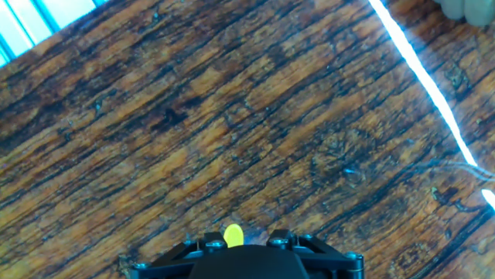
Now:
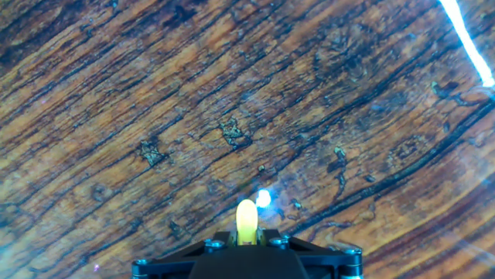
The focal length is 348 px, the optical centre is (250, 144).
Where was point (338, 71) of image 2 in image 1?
[336, 176]
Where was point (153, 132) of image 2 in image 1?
[133, 244]
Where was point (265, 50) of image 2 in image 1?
[260, 155]
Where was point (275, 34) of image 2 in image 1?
[270, 138]
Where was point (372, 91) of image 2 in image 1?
[371, 198]
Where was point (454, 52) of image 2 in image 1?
[452, 157]
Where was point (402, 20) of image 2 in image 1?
[400, 125]
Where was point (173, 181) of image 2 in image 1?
out of view
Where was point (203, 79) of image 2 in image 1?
[193, 185]
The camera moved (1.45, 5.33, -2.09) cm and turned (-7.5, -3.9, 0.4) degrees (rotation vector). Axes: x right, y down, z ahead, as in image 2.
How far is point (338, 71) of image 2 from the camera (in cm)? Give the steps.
Same point in image 1: (336, 176)
Lens distortion: small
Corrected for the turn = (336, 176) rotated by (7.5, 3.9, -0.4) degrees = (361, 130)
Parallax in y = 130 - 71 = 59 px
Pixels from centre = 130 - 144 = -14 px
Depth = (focal length · move down - pixels from centre · move ahead) / parallax = (348 · 5.33 - (-14) · (-2.09)) / 59 = (1854.84 - 29.26) / 59 = 1825.58 / 59 = 30.9 cm
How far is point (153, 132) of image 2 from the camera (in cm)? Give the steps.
Same point in image 1: (133, 244)
Lens distortion: small
Corrected for the turn = (133, 244) rotated by (7.5, 3.9, -0.4) degrees = (162, 195)
Parallax in y = 195 - 132 = 63 px
Pixels from centre = 195 - 144 = 51 px
Depth = (focal length · move down - pixels from centre · move ahead) / parallax = (348 · 5.33 - 51 · (-2.09)) / 63 = (1854.84 - (-106.59)) / 63 = 1961.43 / 63 = 31.1 cm
